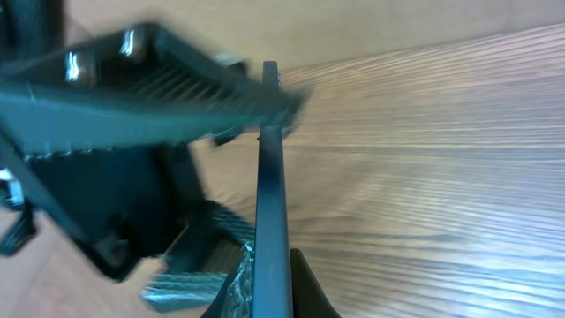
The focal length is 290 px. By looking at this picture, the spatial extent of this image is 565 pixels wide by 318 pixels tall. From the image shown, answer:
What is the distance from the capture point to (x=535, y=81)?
293mm

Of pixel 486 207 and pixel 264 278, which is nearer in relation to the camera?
pixel 264 278

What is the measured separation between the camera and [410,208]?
29.8 cm

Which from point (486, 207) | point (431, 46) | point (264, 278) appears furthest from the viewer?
point (431, 46)

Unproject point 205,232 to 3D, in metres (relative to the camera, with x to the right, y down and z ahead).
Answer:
(-0.041, 0.041, 0.155)

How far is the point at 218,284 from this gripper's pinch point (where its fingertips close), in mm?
51

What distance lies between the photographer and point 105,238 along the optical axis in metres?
0.119

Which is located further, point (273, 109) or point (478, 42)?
point (478, 42)

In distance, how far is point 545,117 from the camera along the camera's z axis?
0.272 metres

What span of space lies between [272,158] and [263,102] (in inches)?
0.77

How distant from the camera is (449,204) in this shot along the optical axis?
0.280 m

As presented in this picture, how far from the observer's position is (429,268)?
0.861 feet

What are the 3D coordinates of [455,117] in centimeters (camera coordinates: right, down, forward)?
(19.7, -4.6, 32.1)

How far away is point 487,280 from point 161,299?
25.4cm

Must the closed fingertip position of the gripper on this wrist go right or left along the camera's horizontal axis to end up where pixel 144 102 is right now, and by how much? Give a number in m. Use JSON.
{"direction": "left", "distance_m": 0.036}

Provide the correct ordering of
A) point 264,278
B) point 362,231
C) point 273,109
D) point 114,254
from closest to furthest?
point 264,278, point 273,109, point 114,254, point 362,231

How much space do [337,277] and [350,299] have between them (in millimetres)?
24

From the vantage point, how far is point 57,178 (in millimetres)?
95

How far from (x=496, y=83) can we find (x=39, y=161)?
15.59 inches

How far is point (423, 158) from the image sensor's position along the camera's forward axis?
0.317m

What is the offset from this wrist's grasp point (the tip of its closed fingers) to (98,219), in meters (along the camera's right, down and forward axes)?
(-0.072, -0.010, 0.018)

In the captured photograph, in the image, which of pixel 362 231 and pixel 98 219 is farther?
pixel 362 231

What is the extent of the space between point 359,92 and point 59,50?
1.270ft

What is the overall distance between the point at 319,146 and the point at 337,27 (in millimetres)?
178

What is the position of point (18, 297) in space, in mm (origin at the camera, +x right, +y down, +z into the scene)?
(-617, 328, 671)

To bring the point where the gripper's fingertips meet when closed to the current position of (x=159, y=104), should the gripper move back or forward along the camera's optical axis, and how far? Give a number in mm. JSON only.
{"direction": "back", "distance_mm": 17}

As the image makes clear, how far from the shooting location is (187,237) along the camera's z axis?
0.505ft
